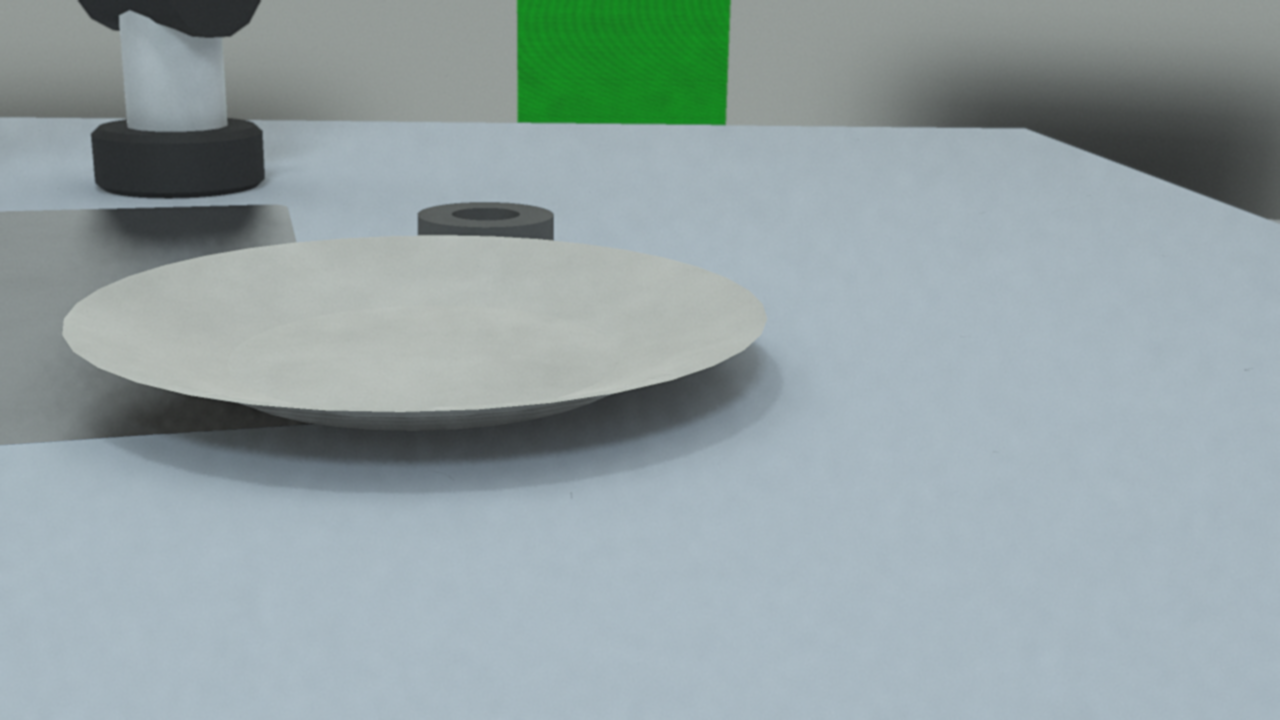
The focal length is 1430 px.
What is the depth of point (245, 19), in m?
0.80
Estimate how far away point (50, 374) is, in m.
0.48
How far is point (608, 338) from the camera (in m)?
0.52
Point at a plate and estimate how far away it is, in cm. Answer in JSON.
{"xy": [415, 328], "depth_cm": 52.7}
